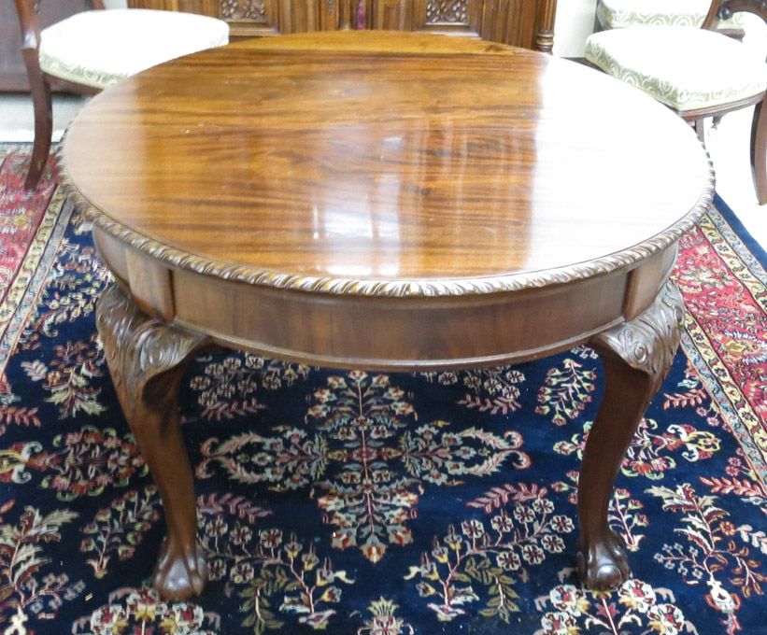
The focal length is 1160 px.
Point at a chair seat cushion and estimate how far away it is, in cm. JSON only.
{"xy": [123, 42], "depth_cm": 314.0}
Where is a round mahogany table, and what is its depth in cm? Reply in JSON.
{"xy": [382, 232], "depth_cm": 175.0}
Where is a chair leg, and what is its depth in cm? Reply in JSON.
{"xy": [38, 118], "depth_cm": 334.1}
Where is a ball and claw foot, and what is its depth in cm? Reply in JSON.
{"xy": [179, 572], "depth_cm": 206.9}
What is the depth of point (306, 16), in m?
3.740
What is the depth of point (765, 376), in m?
2.655
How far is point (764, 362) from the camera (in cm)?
270.4
